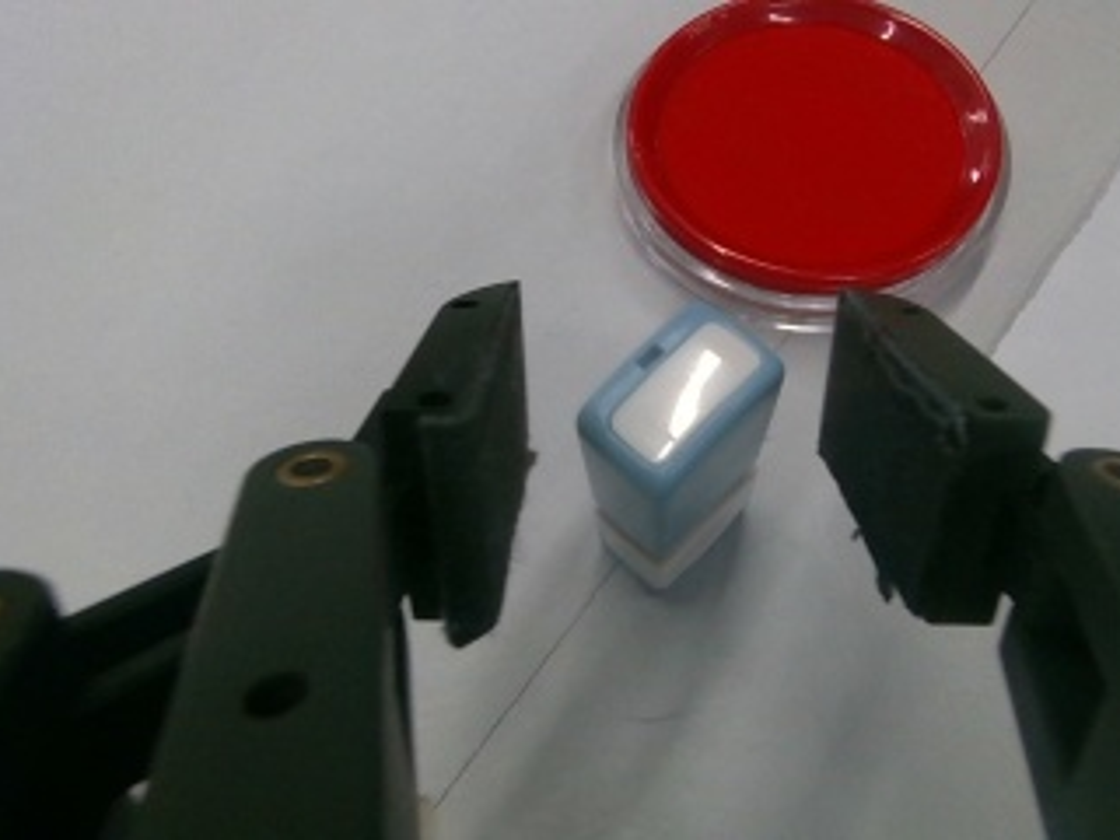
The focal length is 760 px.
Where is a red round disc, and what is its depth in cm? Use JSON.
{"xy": [813, 127], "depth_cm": 15.5}
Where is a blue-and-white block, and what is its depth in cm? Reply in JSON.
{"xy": [673, 418], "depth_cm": 8.3}
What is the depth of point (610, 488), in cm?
9.3
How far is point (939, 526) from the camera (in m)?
0.079
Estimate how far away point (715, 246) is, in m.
0.142
